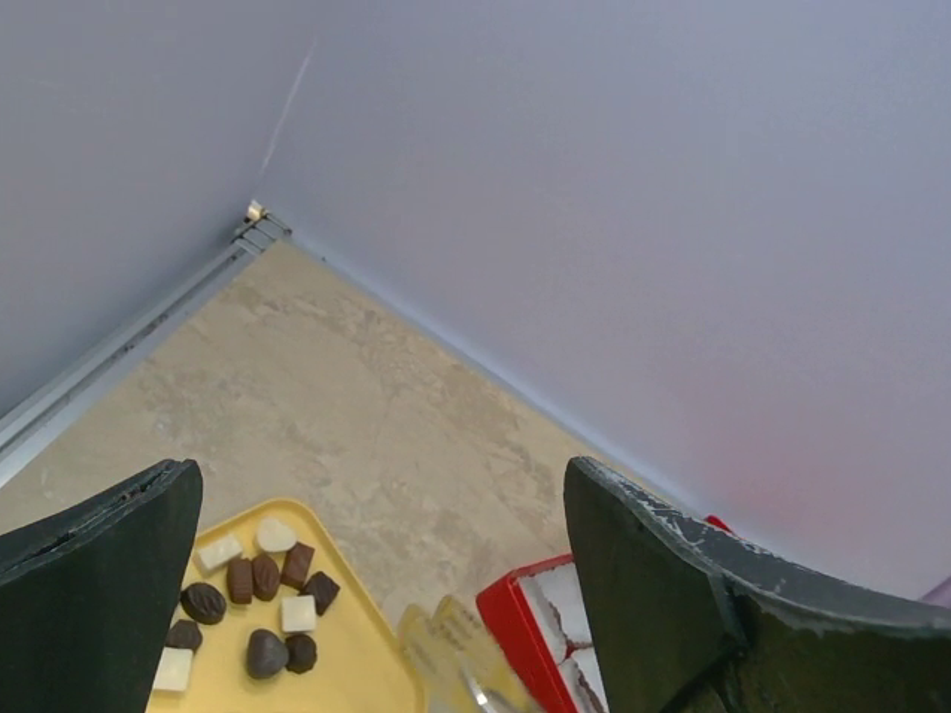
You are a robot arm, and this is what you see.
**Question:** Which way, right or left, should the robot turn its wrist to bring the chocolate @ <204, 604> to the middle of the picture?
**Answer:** left

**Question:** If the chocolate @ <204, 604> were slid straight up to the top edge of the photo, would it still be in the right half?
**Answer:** no

